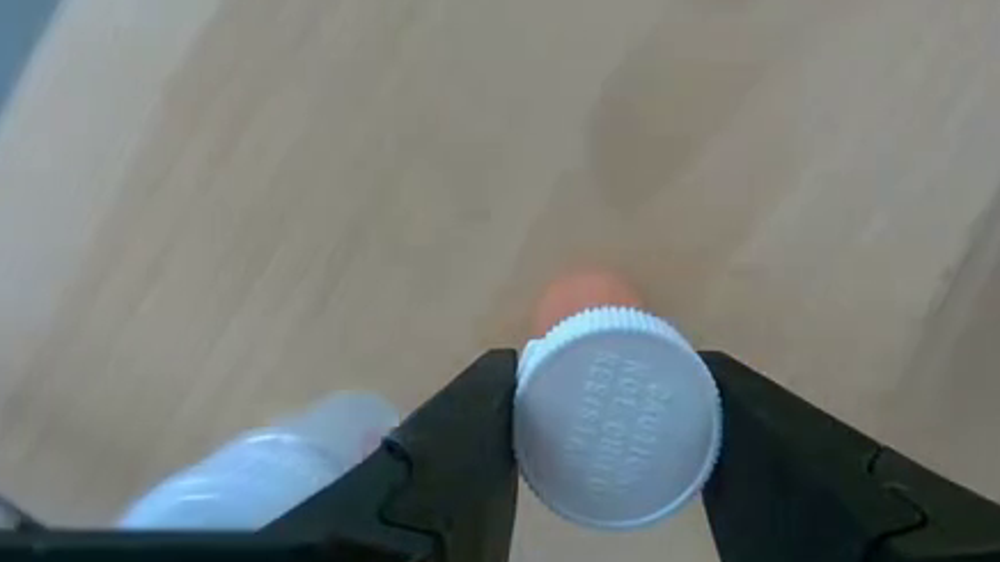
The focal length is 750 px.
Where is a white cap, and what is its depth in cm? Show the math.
Position in the image: (615, 381)
Edges: (618, 308), (618, 528)
Size in pixels = 528 − 308 = 220 px
True size ≈ 2.6 cm
Distance = focal length × true size / size in pixels = 750 × 2.6 / 220 = 8.9 cm
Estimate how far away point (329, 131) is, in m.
0.158
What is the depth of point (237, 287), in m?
0.158
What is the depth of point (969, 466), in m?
0.289
